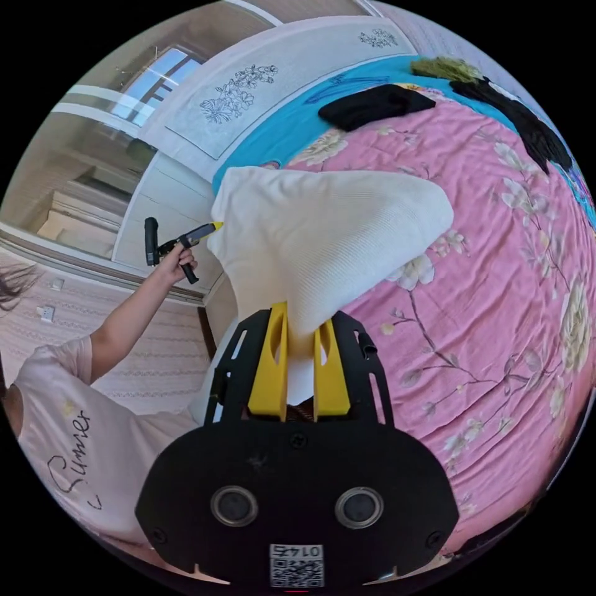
For the surface at <228, 317> versus the surface at <252, 403>, closer to the camera is the surface at <252, 403>.
The range from the camera to the surface at <432, 288> is 7.5 inches.
The depth of the surface at <150, 338> is 34.7 inches.
